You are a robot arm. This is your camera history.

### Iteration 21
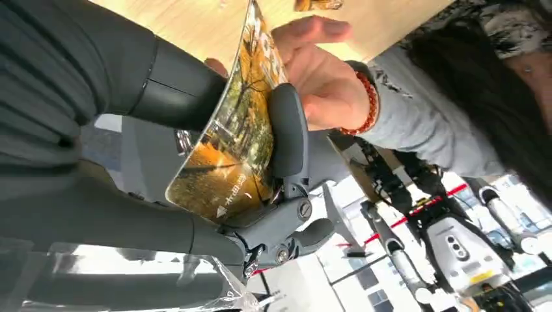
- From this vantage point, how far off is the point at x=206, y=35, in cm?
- The camera is separated from the point at x=206, y=35 by 36.0cm.
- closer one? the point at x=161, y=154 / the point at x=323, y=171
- Of the point at x=161, y=154 and the point at x=323, y=171, the one in front from the camera's view is the point at x=161, y=154.
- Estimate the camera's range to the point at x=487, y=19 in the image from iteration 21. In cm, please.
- The camera sees the point at x=487, y=19 in the image from iteration 21 at a depth of 58.8cm.
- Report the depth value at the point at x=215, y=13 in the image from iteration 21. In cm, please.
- The point at x=215, y=13 in the image from iteration 21 appears at a camera distance of 34.4cm.

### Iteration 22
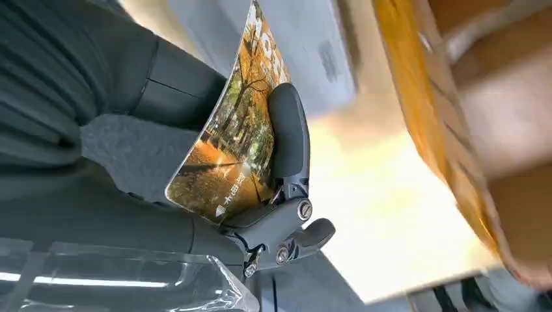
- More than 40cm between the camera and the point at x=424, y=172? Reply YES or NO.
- NO.

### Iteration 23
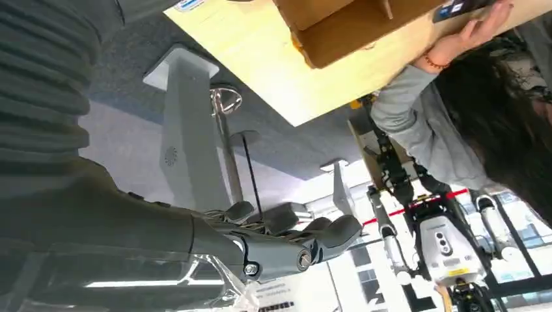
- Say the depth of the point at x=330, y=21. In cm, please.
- The distance between the camera and the point at x=330, y=21 comes out to 33.1cm.
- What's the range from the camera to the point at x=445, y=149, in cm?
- From the viewpoint of this photo, the point at x=445, y=149 is 72.4cm away.
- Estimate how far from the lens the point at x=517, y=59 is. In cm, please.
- From the lens, the point at x=517, y=59 is about 66.6cm away.
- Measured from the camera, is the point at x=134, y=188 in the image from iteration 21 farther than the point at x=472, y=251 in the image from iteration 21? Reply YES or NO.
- NO.

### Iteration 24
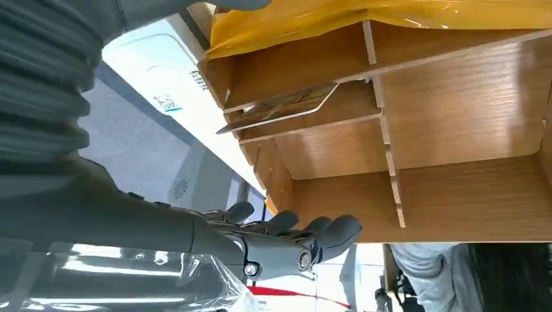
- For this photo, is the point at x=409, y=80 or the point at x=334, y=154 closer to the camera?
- Of the two, the point at x=409, y=80 and the point at x=334, y=154, the one nearest the camera is the point at x=409, y=80.
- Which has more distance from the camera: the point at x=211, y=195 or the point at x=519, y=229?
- Depth comparison of the point at x=519, y=229 and the point at x=211, y=195: the farther is the point at x=211, y=195.
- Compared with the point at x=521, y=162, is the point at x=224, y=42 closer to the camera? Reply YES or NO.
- YES.

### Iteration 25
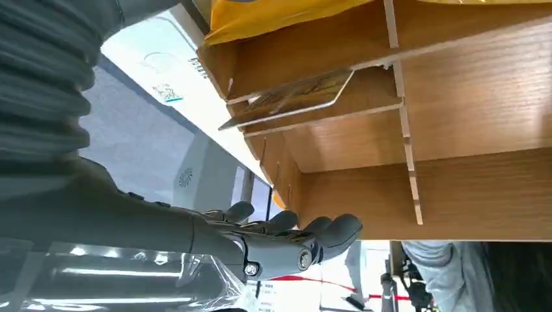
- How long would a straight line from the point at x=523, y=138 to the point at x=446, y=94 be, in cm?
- From the point at x=523, y=138 to the point at x=446, y=94 it is 6.5cm.
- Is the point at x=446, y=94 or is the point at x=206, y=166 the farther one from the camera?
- Given the point at x=446, y=94 and the point at x=206, y=166, the farther one from the lens is the point at x=206, y=166.
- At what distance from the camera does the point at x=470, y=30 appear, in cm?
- The point at x=470, y=30 appears at a camera distance of 11.8cm.

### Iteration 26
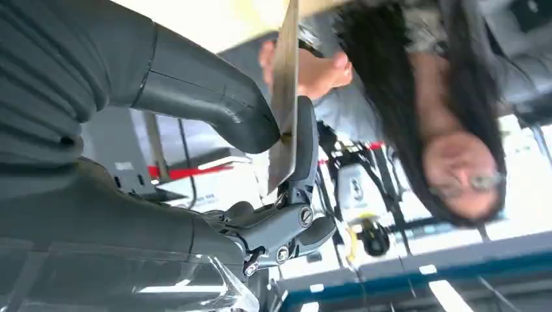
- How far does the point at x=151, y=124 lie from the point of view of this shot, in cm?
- Relative to the camera, the point at x=151, y=124 sits at a depth of 135.4cm.
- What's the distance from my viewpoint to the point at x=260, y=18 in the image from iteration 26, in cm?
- The distance between the camera and the point at x=260, y=18 in the image from iteration 26 comes out to 58.1cm.
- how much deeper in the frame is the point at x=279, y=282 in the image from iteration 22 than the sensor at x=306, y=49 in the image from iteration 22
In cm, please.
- The distance from the camera to the point at x=279, y=282 in the image from iteration 22 exceeds that to the sensor at x=306, y=49 in the image from iteration 22 by 175.6cm.
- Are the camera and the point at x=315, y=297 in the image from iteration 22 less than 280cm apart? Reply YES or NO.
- YES.
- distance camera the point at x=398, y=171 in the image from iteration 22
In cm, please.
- The scene depth at the point at x=398, y=171 in the image from iteration 22 is 29.3cm.
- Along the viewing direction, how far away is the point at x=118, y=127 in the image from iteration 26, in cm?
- The point at x=118, y=127 in the image from iteration 26 has a depth from the camera of 104.3cm.
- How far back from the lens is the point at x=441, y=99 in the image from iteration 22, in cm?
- The point at x=441, y=99 in the image from iteration 22 appears at a camera distance of 14.3cm.
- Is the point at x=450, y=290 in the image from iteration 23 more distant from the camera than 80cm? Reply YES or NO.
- YES.
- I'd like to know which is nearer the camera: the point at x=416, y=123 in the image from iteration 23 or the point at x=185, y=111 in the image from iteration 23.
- Of the point at x=416, y=123 in the image from iteration 23 and the point at x=185, y=111 in the image from iteration 23, the one in front from the camera's view is the point at x=416, y=123 in the image from iteration 23.
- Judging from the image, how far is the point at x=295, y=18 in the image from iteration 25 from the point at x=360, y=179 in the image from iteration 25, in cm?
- The 3D distance between the point at x=295, y=18 in the image from iteration 25 and the point at x=360, y=179 in the image from iteration 25 comes to 14.6cm.
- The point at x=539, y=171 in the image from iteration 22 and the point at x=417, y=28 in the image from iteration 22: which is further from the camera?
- Of the point at x=539, y=171 in the image from iteration 22 and the point at x=417, y=28 in the image from iteration 22, the more distant from the viewpoint is the point at x=539, y=171 in the image from iteration 22.
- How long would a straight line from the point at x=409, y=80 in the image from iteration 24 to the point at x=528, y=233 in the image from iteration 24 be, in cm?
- Taking depth into account, the point at x=409, y=80 in the image from iteration 24 and the point at x=528, y=233 in the image from iteration 24 are 12.7cm apart.
